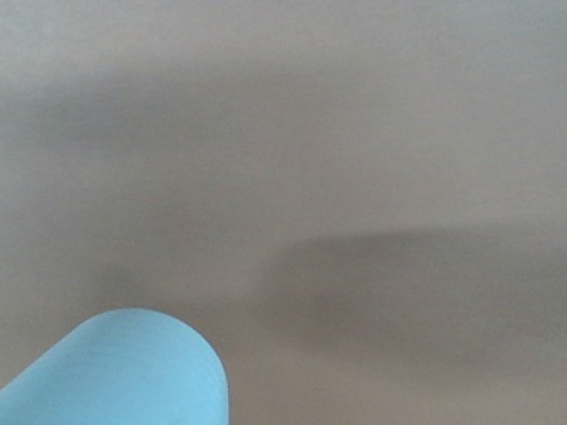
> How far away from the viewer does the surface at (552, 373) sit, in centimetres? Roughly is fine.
26
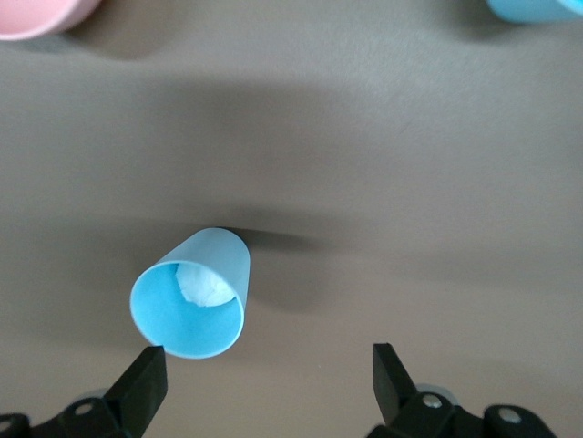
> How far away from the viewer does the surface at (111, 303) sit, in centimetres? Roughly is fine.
34
